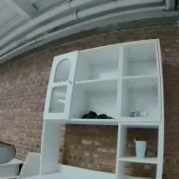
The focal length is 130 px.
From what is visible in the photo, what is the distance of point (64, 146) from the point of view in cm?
135.6

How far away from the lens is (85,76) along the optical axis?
53.13 inches

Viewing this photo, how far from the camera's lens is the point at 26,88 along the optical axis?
80.42 inches

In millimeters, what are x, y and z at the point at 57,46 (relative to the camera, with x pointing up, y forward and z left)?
(657, 2035, 481)

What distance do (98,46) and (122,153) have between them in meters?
1.285

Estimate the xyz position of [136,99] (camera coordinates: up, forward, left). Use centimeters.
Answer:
(-7.7, 109.8, -41.0)

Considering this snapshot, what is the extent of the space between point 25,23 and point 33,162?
190.1 centimetres

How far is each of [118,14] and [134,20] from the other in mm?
224

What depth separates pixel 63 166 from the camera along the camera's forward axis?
3.899 feet

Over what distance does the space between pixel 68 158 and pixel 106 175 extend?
0.500 metres

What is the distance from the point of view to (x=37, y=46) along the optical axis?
2.328 metres

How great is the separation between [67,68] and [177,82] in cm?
103.6

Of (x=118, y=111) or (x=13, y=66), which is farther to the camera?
(x=13, y=66)

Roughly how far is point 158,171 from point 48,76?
1746mm

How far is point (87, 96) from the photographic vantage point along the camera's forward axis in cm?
133.0

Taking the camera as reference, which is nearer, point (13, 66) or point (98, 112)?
point (98, 112)

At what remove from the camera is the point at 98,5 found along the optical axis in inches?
58.82

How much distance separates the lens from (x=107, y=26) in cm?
173.6

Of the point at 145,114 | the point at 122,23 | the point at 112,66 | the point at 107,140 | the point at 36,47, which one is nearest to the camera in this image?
the point at 145,114

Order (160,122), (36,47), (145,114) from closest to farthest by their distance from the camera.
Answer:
1. (160,122)
2. (145,114)
3. (36,47)

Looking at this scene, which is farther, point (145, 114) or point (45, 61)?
point (45, 61)

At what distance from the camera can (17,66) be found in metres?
2.427

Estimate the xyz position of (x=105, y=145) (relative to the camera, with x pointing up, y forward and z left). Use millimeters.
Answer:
(-524, 1150, -144)
